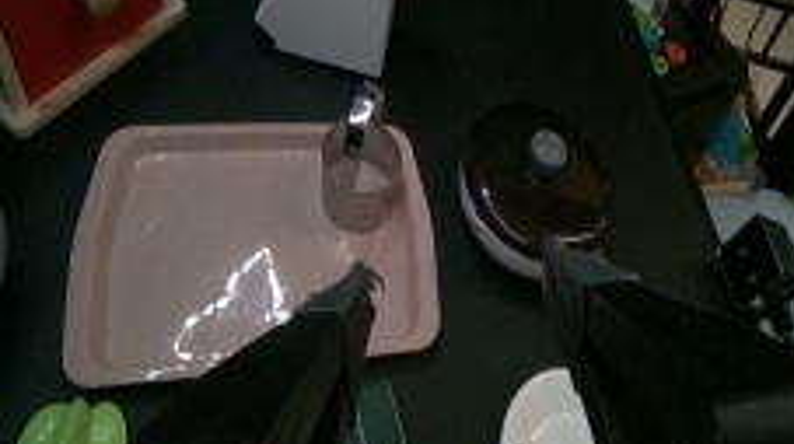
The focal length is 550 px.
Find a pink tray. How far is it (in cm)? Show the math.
Pixel: (194, 242)
Edges: (72, 262), (427, 228)
Apparent size = √((427 - 72)² + (262 - 228)²) = 357 px
Real size ≈ 19.9 cm
Distance from the camera = focal length × real size / apparent size = 550 × 19.9 / 357 = 30.7 cm
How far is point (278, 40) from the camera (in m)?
0.412
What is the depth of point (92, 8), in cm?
32.9
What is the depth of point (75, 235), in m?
0.300
